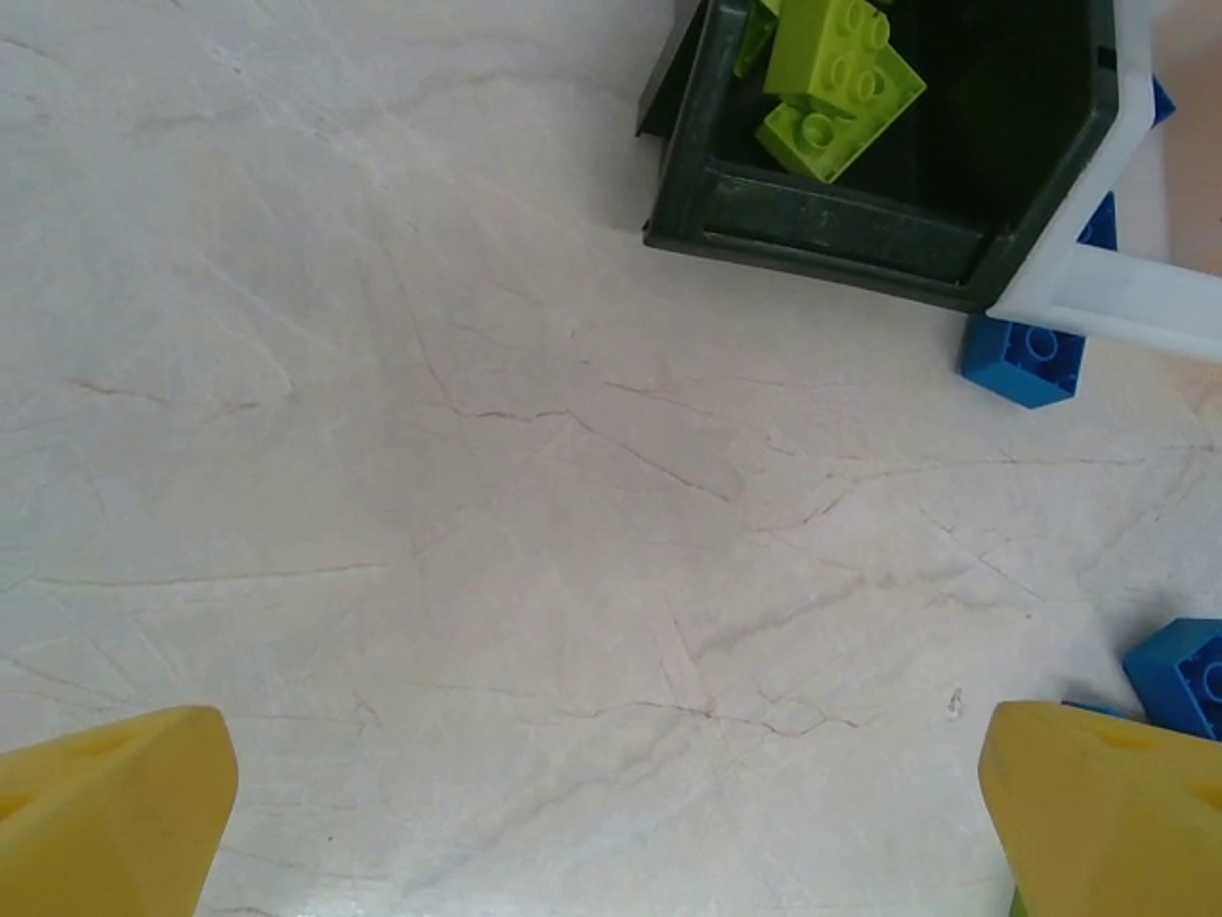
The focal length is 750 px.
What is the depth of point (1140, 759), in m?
0.073
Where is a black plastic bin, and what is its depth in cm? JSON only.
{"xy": [986, 142], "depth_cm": 24.8}
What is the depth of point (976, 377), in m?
0.267
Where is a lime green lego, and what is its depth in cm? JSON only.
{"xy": [829, 42], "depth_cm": 23.2}
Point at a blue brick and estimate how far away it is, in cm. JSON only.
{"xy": [1028, 363], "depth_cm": 25.9}
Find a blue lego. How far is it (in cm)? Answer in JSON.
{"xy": [1173, 669], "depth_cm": 25.1}
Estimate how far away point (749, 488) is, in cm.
24.7
